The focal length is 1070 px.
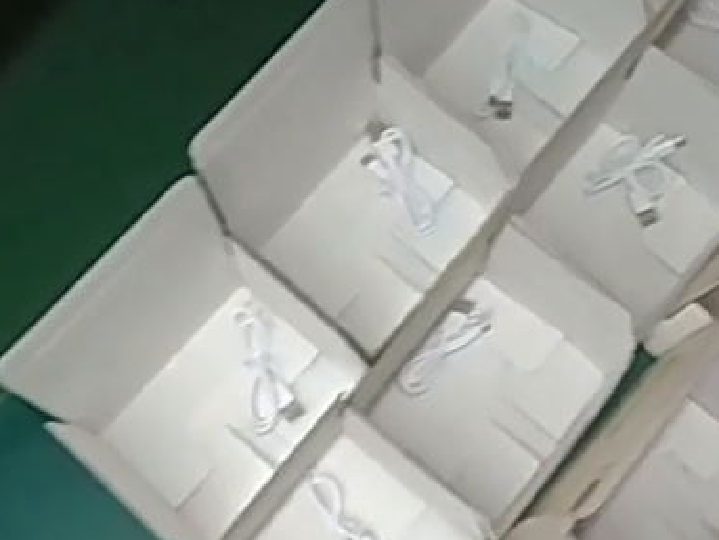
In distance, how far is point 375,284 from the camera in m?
0.713

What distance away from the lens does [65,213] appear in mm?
875

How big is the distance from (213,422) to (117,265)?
174mm

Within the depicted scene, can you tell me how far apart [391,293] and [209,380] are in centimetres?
13.1

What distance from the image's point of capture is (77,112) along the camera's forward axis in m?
0.872

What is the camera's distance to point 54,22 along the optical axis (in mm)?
858

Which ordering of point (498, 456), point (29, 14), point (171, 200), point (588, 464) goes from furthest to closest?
point (29, 14), point (498, 456), point (588, 464), point (171, 200)

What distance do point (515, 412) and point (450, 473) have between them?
59 mm

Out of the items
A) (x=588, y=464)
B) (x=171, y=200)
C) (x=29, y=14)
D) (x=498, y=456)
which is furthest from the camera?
(x=29, y=14)

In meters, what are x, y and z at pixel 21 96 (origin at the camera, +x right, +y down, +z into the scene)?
(-0.269, -0.138, 0.861)

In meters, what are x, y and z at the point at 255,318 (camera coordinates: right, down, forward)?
(-0.069, 0.032, 0.716)

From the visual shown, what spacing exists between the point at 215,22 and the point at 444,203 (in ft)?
0.867

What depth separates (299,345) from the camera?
2.357ft

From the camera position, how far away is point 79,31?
863 mm

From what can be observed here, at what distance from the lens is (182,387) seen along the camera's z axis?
0.699 m

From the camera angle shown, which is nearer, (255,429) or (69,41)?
(255,429)

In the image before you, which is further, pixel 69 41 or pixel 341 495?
pixel 69 41

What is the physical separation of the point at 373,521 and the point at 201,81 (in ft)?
1.292

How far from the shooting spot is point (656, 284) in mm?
750

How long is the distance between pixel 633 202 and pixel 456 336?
0.156m

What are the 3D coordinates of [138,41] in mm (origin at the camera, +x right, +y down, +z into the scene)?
(-178, -184, 867)

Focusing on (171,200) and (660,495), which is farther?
(660,495)

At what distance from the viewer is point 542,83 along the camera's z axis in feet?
2.536
